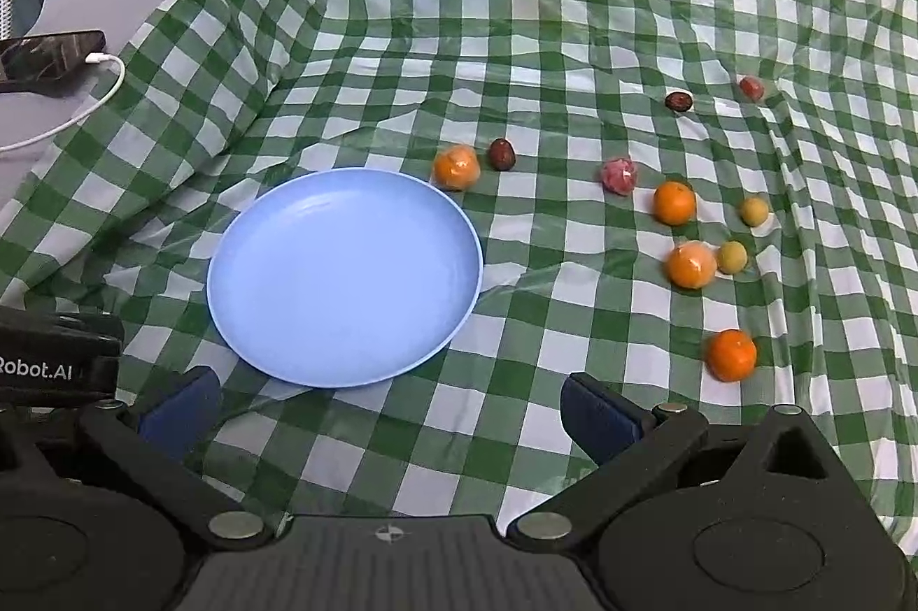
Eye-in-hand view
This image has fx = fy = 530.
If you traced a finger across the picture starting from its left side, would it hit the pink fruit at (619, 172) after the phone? yes
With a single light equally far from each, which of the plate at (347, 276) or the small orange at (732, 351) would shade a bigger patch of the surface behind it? the plate
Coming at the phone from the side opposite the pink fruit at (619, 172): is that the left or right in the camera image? left
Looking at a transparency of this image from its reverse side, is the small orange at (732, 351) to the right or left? left
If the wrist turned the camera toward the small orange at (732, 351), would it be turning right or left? right
